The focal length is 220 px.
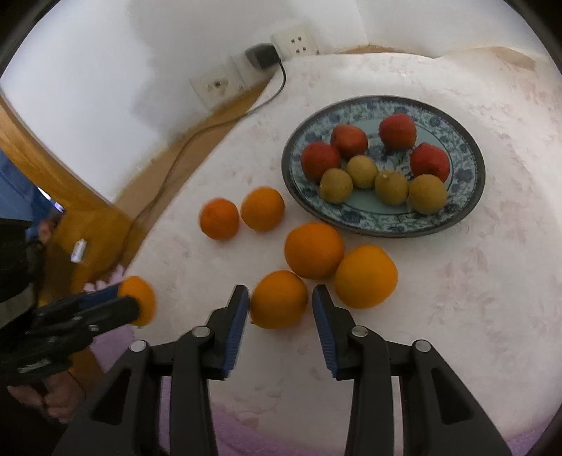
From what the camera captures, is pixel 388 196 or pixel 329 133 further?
pixel 329 133

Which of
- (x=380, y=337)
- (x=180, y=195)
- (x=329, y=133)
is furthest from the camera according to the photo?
(x=180, y=195)

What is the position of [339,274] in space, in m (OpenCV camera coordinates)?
(0.032, 0.021, 0.112)

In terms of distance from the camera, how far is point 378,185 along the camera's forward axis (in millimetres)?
132

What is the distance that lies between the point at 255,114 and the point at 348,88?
146 mm

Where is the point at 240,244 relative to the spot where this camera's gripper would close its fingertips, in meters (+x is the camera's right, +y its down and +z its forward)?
(-0.035, -0.028, 0.051)

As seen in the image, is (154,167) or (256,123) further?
(154,167)

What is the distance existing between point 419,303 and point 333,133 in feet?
0.472

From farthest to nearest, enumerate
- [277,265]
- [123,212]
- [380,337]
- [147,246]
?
[123,212] → [147,246] → [277,265] → [380,337]

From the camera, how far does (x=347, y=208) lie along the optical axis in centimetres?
14.8

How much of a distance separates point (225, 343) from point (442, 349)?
0.386ft

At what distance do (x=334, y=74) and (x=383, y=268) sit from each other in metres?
0.316

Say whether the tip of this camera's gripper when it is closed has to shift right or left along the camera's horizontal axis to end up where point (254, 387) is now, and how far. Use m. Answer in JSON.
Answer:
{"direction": "left", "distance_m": 0.019}

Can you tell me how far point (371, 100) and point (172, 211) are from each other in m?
0.275

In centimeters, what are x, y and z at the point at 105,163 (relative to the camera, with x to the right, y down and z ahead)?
(-39.1, -16.0, 34.6)

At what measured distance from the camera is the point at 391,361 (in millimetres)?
65

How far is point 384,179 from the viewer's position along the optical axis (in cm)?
12.7

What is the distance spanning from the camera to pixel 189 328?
0.160 metres

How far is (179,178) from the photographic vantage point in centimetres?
29.5

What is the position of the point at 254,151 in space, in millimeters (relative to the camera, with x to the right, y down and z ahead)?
(-31, -99, 243)

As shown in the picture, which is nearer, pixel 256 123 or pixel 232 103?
pixel 256 123

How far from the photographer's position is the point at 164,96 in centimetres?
31.4

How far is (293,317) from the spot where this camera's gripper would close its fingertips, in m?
0.018

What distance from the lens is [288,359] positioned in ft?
0.395

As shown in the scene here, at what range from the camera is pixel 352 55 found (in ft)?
0.863

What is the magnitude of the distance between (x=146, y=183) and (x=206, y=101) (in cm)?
20.2

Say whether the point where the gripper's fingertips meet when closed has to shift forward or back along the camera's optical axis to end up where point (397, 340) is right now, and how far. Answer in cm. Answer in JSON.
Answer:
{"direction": "back", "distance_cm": 2.8}
